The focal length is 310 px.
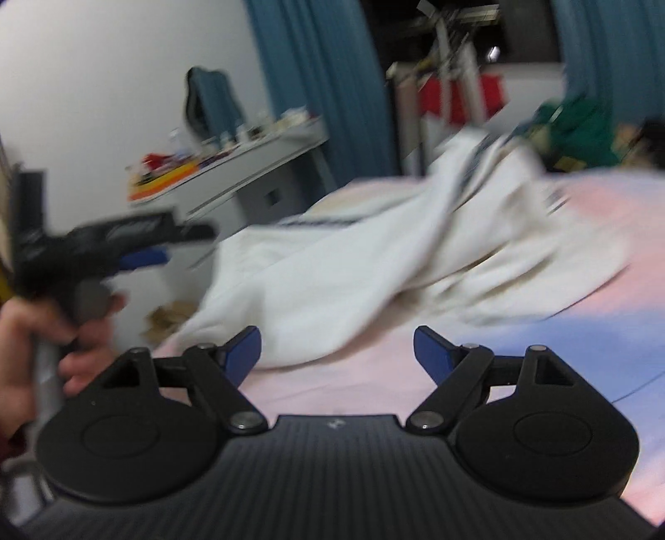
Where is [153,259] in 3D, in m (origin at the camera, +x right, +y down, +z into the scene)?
(-0.166, -0.002, 0.241)

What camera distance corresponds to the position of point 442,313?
354mm

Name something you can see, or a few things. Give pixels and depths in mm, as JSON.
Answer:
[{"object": "pink bed", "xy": [374, 386], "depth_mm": 293}]

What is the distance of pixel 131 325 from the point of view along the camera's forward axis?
1436 mm

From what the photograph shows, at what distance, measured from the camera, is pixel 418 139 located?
136.1 cm

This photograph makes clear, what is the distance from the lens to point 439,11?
0.825 m

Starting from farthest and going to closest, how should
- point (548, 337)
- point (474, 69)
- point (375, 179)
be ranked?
point (375, 179) > point (474, 69) > point (548, 337)

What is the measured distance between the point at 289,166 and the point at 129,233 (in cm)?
228.7

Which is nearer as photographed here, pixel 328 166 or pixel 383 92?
pixel 383 92

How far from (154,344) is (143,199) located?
30.71 inches

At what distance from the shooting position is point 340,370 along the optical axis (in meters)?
0.321

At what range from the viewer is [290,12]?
1643 mm

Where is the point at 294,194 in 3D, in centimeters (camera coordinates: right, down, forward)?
(-36.2, -54.8, 244.8)

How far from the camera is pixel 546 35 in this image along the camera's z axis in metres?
1.125

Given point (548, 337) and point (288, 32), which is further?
point (288, 32)

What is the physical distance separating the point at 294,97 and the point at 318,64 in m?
0.338

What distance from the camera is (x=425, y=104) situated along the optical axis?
1.327m

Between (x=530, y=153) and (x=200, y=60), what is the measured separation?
209.6 centimetres
